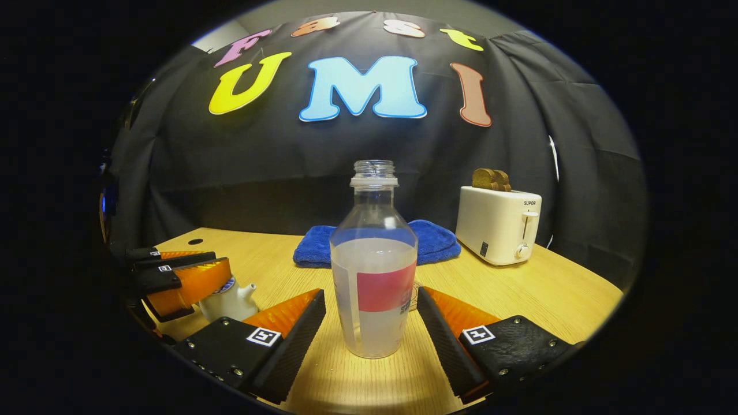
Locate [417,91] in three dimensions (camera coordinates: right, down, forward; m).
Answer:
(0.145, -0.401, 0.437)

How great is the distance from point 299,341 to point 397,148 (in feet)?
1.61

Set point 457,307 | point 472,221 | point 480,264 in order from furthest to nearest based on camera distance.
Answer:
point 472,221, point 480,264, point 457,307

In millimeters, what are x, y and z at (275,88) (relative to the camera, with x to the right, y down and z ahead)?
(-292, -429, 400)

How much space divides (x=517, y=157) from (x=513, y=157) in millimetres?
27

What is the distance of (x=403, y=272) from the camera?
102 mm

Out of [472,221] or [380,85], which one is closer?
[472,221]

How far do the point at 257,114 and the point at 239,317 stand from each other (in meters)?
0.58

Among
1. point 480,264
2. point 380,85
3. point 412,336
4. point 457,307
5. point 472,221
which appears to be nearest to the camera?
point 457,307

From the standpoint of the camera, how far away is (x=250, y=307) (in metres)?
0.15

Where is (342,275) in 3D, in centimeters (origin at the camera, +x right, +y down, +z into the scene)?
(-1.6, 4.7, 10.4)

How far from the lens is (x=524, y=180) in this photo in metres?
0.52

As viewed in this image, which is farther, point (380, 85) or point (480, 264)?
point (380, 85)

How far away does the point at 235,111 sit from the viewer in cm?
39.9

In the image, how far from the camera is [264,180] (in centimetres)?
46.0

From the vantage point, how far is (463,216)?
0.43 m

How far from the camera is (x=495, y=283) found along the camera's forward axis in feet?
0.77

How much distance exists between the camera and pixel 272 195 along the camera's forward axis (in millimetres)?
471

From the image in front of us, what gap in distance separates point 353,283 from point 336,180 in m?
0.40

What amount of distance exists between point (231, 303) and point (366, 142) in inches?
18.65

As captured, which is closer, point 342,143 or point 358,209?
point 358,209

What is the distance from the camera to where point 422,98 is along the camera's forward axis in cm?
44.2

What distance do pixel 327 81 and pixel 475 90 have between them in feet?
1.67
